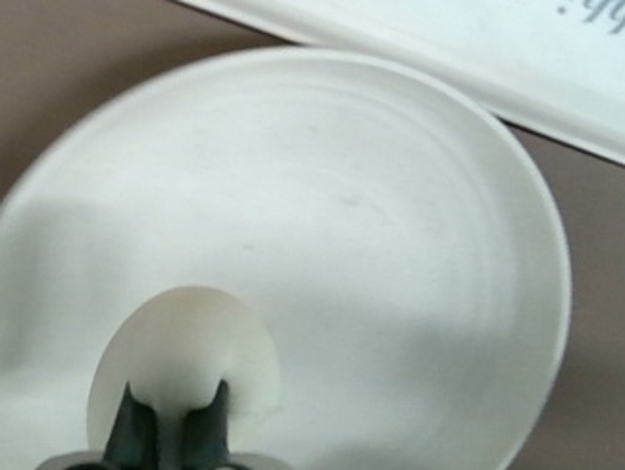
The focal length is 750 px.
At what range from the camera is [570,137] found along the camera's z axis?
25.9 centimetres

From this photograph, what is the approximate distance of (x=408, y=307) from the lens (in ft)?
0.86

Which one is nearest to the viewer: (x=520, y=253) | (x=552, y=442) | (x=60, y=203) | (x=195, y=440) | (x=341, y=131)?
(x=195, y=440)

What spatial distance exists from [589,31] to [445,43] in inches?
2.01

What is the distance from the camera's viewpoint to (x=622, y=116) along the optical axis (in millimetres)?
267

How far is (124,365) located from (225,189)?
0.08 metres

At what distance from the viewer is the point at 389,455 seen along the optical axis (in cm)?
28.0

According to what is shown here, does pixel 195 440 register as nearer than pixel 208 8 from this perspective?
Yes

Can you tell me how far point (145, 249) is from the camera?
0.745 ft

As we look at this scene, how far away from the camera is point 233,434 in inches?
6.26

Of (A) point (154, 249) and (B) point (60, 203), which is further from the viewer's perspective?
(A) point (154, 249)

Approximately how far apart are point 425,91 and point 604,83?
0.256 feet

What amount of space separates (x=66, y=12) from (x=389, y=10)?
96 mm

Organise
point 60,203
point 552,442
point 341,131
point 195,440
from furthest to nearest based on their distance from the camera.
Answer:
1. point 552,442
2. point 341,131
3. point 60,203
4. point 195,440

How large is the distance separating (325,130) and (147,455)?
11.9 centimetres

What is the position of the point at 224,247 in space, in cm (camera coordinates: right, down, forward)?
(-2.8, 0.4, 23.5)

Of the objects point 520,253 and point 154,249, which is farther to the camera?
point 520,253

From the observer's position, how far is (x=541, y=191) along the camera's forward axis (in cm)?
23.9

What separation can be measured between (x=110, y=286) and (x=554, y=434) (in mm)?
193

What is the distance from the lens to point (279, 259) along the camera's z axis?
243 millimetres

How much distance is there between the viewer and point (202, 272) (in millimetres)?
236

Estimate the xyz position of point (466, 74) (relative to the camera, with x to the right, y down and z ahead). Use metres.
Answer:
(0.049, -0.052, 0.242)

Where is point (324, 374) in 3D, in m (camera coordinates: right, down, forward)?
(0.003, 0.047, 0.263)
